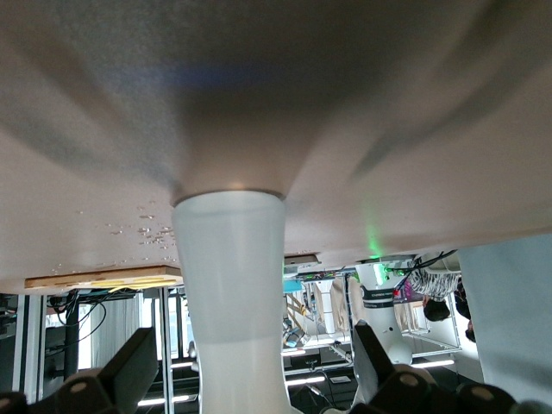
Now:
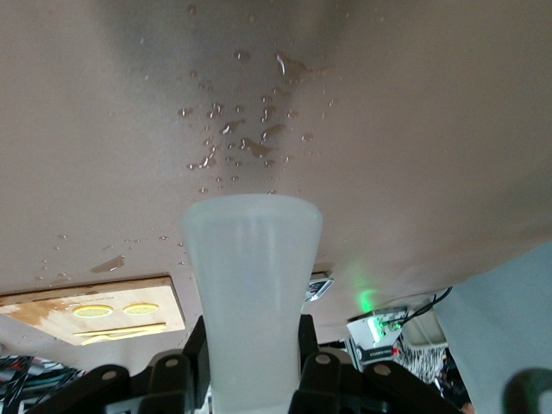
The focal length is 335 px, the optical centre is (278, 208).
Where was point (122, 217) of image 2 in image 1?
[102, 256]
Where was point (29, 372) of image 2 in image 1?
[79, 293]
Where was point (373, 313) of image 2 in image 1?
[380, 260]
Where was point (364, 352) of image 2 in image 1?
[366, 292]
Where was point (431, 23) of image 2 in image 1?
[338, 188]
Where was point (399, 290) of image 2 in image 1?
[402, 250]
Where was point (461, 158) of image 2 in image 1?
[424, 217]
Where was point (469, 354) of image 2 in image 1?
[479, 289]
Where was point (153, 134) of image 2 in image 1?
[96, 238]
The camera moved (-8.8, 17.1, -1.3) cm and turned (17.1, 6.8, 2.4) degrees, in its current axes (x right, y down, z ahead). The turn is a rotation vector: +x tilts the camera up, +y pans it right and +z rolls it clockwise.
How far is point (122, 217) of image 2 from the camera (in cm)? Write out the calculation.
Match in image 1: (102, 256)
Lens distortion: small
With the camera's turn undone = (102, 256) rotated by (-17.1, -6.8, -2.4) degrees = (30, 385)
Disparity in y = 385 − 217 = 168 px
Pixels from centre = 385 − 208 = 177 px
Depth = (focal length × move down − pixels from centre × move ahead) ÷ disparity = (335 × 17.1 − 177 × (-1.3)) ÷ 168 = (5728.5 − (-230.1)) ÷ 168 = 5958.6 ÷ 168 = 35.5 cm
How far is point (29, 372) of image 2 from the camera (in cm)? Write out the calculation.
Match in image 1: (79, 293)
Lens distortion: small
With the camera's turn undone = (79, 293) rotated by (-17.1, -6.8, -2.4) degrees = (-8, 439)
Disparity in y = 439 − 372 = 67 px
Pixels from centre = 439 − 208 = 231 px
Depth = (focal length × move down − pixels from centre × move ahead) ÷ disparity = (335 × 17.1 − 231 × (-1.3)) ÷ 67 = (5728.5 − (-300.3)) ÷ 67 = 6028.8 ÷ 67 = 90.0 cm
